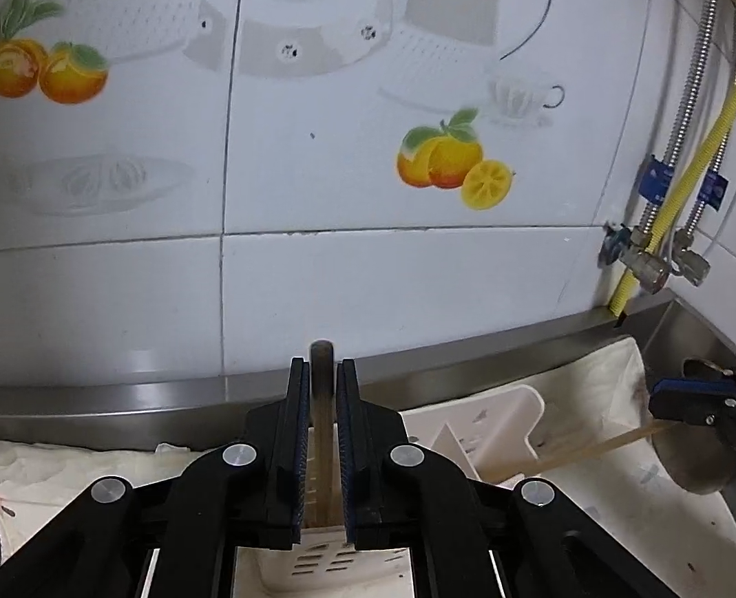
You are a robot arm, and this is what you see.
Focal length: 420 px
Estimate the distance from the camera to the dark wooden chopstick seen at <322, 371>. about 127 mm
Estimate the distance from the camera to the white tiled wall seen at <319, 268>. about 262 mm
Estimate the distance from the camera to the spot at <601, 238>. about 385 mm
